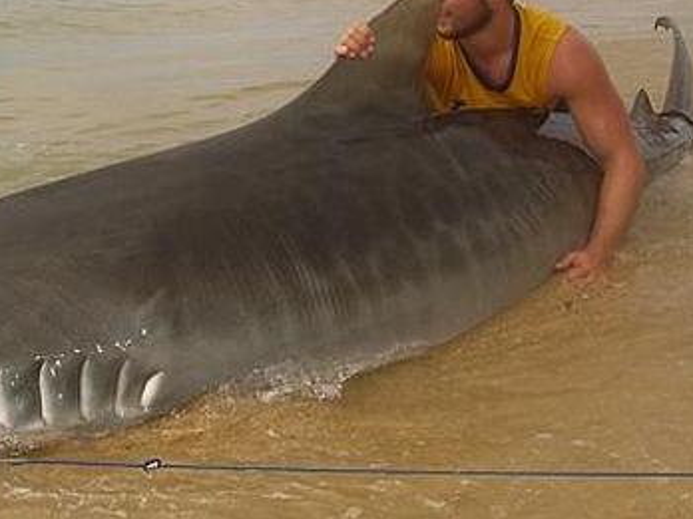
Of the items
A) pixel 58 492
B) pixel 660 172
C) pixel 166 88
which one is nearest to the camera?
pixel 58 492

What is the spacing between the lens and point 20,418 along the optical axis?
3.08m

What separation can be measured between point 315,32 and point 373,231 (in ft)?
12.6

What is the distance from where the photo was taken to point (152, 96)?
614 cm

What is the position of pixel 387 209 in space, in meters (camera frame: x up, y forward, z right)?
(0.13, 3.70, 0.10)

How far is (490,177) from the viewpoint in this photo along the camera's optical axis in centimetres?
399

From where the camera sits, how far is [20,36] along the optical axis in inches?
293

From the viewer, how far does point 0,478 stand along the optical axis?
3025 millimetres

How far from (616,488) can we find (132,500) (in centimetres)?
102

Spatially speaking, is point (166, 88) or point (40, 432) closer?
point (40, 432)

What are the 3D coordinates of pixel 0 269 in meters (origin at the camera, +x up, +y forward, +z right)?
(-0.02, 3.13, -0.76)

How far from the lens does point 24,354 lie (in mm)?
3052

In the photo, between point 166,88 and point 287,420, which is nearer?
point 287,420

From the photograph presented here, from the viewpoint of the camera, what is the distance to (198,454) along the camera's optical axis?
3.20 m

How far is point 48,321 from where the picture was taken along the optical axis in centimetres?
309

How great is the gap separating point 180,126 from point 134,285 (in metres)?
2.55

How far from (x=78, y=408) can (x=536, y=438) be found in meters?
1.05

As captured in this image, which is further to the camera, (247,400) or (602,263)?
(602,263)

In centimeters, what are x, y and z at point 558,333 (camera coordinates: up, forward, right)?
(-20, 395, 57)

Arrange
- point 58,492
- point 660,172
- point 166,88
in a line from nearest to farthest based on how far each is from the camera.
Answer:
point 58,492 < point 660,172 < point 166,88

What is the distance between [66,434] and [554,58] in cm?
178

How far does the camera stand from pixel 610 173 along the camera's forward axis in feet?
13.7

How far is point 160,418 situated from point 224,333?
0.24 metres
